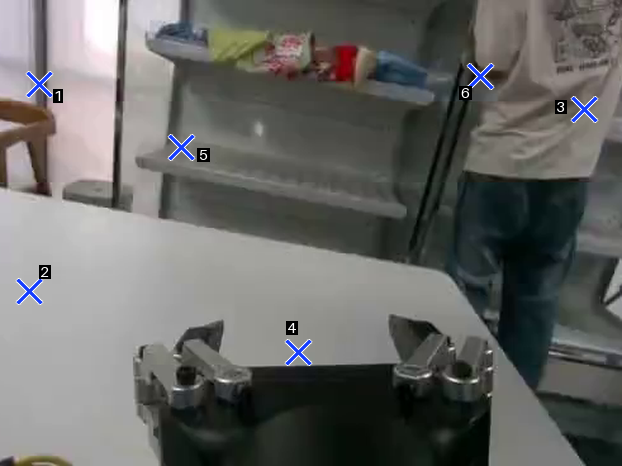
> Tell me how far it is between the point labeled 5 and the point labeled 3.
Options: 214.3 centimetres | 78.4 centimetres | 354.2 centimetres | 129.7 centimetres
129.7 centimetres
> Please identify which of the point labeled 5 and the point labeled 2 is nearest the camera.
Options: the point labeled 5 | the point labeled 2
the point labeled 2
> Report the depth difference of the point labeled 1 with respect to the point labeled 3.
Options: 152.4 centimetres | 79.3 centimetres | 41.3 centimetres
79.3 centimetres
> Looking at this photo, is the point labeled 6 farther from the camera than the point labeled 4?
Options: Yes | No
Yes
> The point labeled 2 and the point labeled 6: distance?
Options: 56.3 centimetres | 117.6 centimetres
117.6 centimetres
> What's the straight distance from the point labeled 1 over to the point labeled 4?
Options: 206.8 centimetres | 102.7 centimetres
206.8 centimetres
